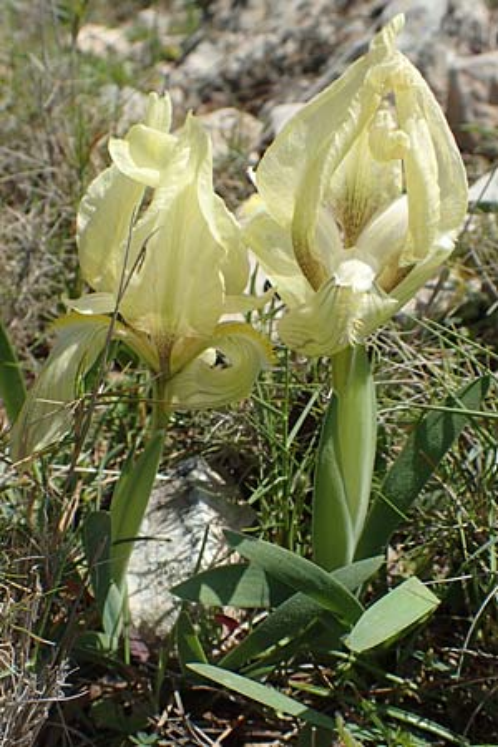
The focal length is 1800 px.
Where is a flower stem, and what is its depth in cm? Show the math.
Pixel: (344, 460)
Edge pixels: (331, 570), (357, 346)
Size in the image = sqrt((357 - 331)^2 + (570 - 346)^2) = 226 px
Physical size ≈ 5.2 cm
Depth = focal length * physical size / size in the image = 1800 * 5.2 / 226 = 41.4 cm
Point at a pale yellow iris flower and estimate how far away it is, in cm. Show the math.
Pixel: (153, 281)
Edge pixels: (47, 444), (190, 118)
Size in the image = sqrt((190 - 47)^2 + (444 - 118)^2) = 356 px
Physical size ≈ 7.8 cm
Depth = focal length * physical size / size in the image = 1800 * 7.8 / 356 = 39.4 cm
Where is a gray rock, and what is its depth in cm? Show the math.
Pixel: (180, 540)
Edge pixels: (136, 628), (213, 470)
Size in the image = sqrt((213 - 136)^2 + (628 - 470)^2) = 176 px
Physical size ≈ 4.6 cm
Depth = focal length * physical size / size in the image = 1800 * 4.6 / 176 = 47.0 cm
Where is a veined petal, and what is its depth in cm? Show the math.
Pixel: (180, 254)
Edge pixels: (165, 356), (195, 120)
Size in the image = sqrt((195 - 165)^2 + (356 - 120)^2) = 238 px
Physical size ≈ 5.1 cm
Depth = focal length * physical size / size in the image = 1800 * 5.1 / 238 = 38.6 cm
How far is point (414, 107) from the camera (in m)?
0.387
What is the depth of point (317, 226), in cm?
39.4
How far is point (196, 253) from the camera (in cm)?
38.9
